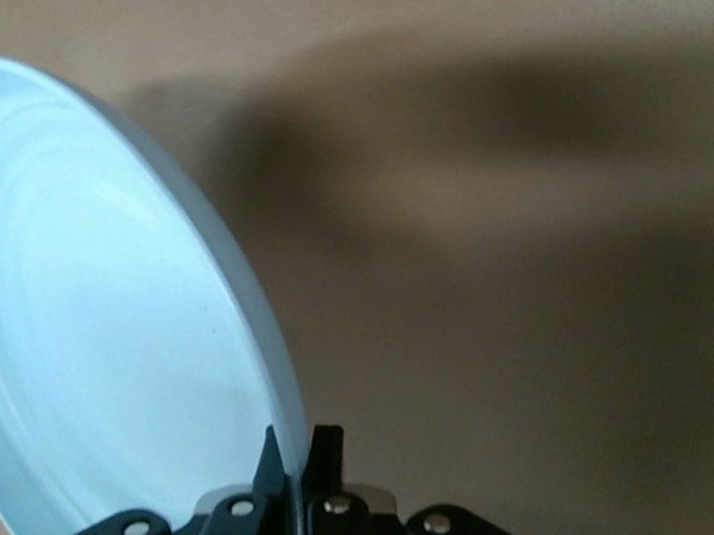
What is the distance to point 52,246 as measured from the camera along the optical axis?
0.213m

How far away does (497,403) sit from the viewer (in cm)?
21.7

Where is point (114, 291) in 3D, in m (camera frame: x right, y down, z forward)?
(-0.084, 0.008, 0.208)

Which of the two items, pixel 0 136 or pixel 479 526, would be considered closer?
pixel 479 526

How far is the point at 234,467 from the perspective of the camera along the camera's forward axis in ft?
0.664

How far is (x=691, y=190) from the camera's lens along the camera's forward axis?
16.4cm

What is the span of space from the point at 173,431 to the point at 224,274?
10.7 centimetres

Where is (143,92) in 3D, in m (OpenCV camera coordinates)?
(-0.092, -0.076, 0.255)

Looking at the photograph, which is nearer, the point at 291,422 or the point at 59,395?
the point at 291,422

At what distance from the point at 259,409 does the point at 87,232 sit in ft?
0.278

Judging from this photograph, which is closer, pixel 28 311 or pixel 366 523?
pixel 366 523

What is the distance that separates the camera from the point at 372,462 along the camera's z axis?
0.839 ft

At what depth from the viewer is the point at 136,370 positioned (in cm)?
21.5

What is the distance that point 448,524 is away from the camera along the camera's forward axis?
0.110 meters

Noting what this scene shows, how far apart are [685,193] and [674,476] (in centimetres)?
9.1

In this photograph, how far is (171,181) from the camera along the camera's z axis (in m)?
0.137

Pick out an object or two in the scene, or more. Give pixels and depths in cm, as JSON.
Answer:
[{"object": "blue plate", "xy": [78, 314], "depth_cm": 22.0}]

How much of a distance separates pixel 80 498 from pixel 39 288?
0.282 feet
